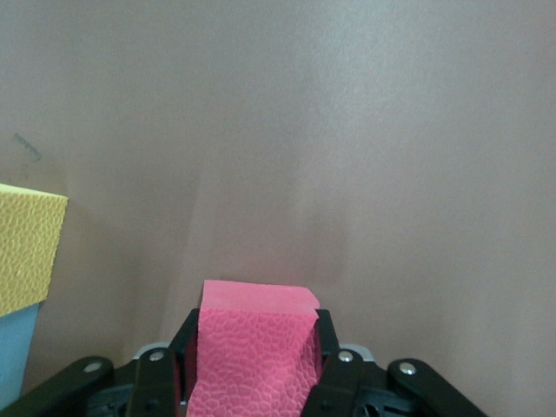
Relative to the camera, point x=420, y=45 sits at a depth of 20.3cm.
The distance from the camera to point x=513, y=240 is 20.5cm.
Along the camera's viewing axis, point x=511, y=403 is 20.5cm out.
The distance of point x=420, y=45 from point x=511, y=403 is about 22.6cm.
Relative to the camera, point x=360, y=305 sits at a depth of 20.0cm.
The direct distance between point x=412, y=75 and point x=139, y=127 works out to 16.5cm.
Point x=412, y=75 is at a depth of 20.3cm.
The estimated distance from point x=360, y=305 to point x=329, y=69 is 14.2cm.
